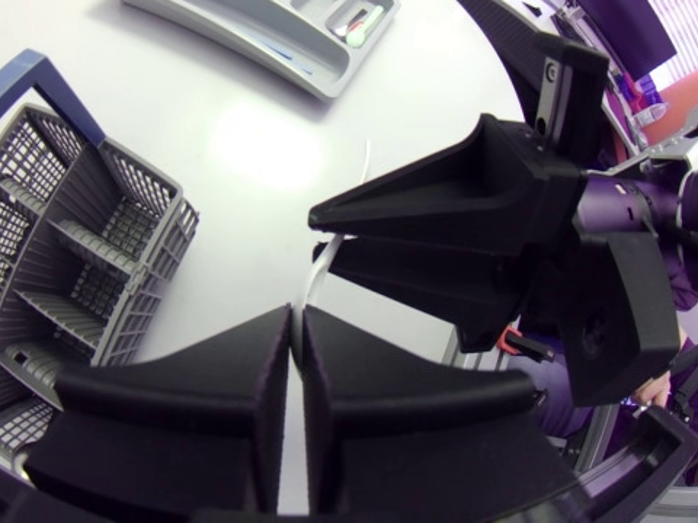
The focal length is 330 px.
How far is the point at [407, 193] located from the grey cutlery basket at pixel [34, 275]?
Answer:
21.9 cm
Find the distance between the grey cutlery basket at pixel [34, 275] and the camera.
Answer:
13.6 cm
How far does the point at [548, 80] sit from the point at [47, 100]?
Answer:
20.1 cm
